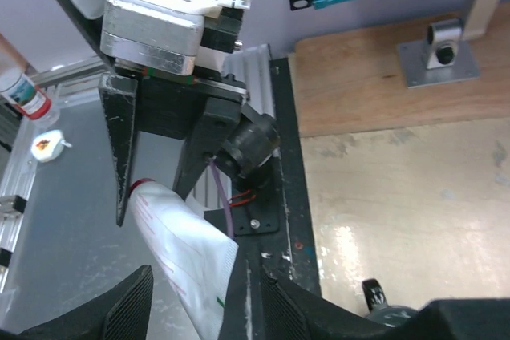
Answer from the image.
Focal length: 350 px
**Question:** how far forward along the gripper's axis is the silvery-white toothpaste tube located at 192,248 relative to the finger tips
Tell me briefly.
**Answer:** About 1 cm, forward only.

